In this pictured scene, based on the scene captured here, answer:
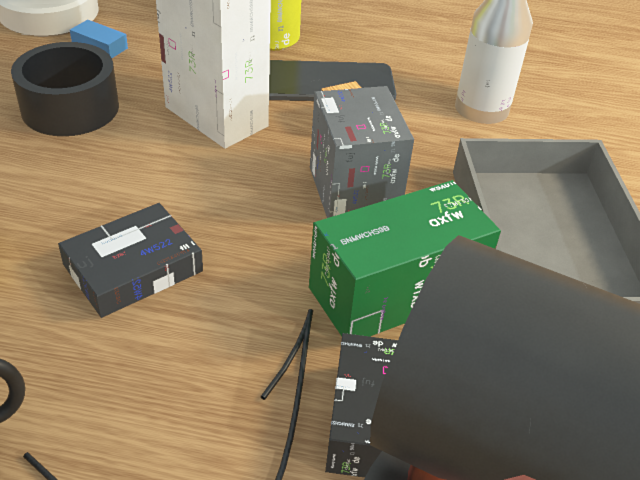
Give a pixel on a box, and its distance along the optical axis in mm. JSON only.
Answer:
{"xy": [130, 258], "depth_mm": 617}

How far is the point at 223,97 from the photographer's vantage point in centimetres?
72.7

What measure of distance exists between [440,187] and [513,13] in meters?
0.228

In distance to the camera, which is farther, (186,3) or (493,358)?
(186,3)

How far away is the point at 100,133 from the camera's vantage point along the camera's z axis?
30.48 inches

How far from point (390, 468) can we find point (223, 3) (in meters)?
0.475

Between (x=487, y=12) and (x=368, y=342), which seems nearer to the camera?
(x=368, y=342)

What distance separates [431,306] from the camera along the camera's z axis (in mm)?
253

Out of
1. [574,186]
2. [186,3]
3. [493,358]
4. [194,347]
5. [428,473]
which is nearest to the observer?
[493,358]

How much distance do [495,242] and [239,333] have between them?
20.7 centimetres

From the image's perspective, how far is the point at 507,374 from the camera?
24.1cm

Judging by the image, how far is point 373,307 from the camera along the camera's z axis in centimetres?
58.3

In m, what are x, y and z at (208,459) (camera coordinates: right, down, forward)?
(-0.074, 0.145, 0.523)

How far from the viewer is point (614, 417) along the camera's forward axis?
23.1 cm

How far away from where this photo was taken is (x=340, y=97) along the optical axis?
0.690 meters

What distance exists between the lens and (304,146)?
778mm

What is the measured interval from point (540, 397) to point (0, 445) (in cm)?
40.7

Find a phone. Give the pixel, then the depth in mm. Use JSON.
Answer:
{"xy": [323, 74], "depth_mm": 860}

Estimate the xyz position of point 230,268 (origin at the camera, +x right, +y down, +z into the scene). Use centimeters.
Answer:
(-7.4, 2.3, 65.1)
